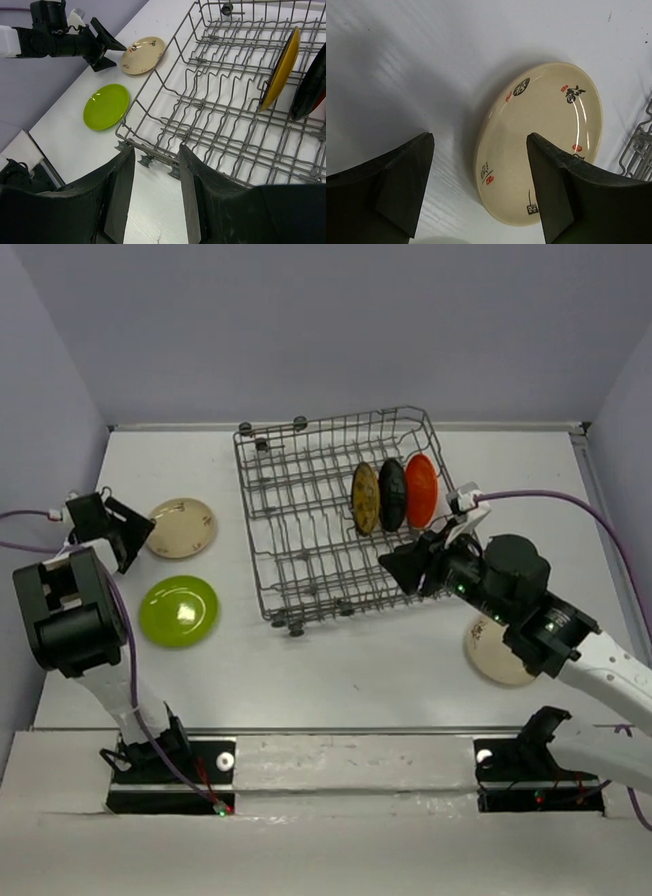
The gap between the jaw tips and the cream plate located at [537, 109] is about 7 cm.
